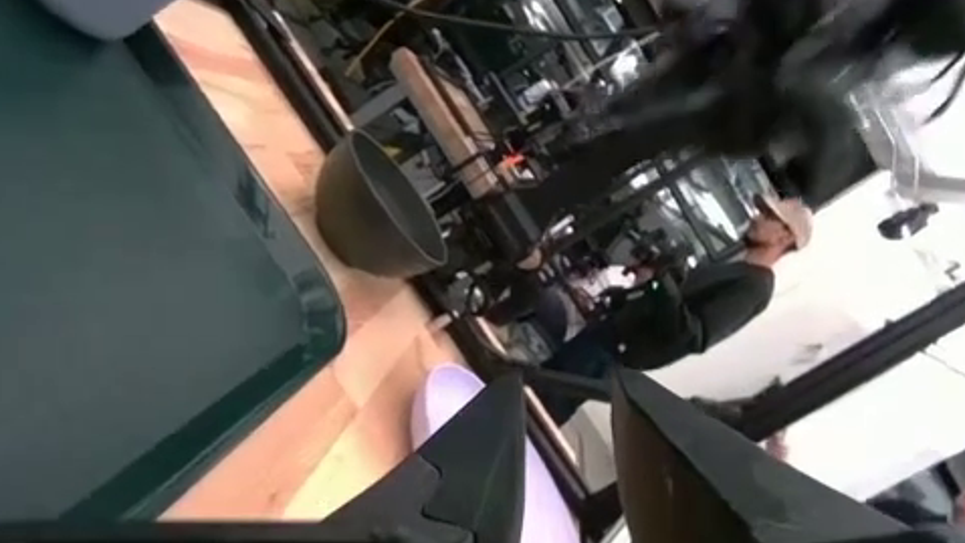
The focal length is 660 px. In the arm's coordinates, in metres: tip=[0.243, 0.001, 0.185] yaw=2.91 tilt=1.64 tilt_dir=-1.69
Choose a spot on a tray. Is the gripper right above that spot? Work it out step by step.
Tray: pixel (29, 281)
Spot straight below the gripper: below the image
Gap right in the image ≈ -0.109 m
Gap up in the image ≈ 0.173 m
Image right, in the arm's axes = (cos(yaw), sin(yaw)) = (cos(2.91), sin(2.91)) = (-0.973, 0.230)
Image up, in the arm's axes = (-sin(yaw), cos(yaw)) = (-0.230, -0.973)
Move = gap right · image right + gap up · image up = -0.109 · (-0.973, 0.230) + 0.173 · (-0.230, -0.973) = (0.066, -0.193) m
New position = tip + move = (0.243, 0.001) + (0.066, -0.193) = (0.309, -0.192) m
Distance to move = √(0.066² + (-0.193)²) = 0.204 m
Lined up (within 0.02 m)? 0.204 ≥ 0.02, so no
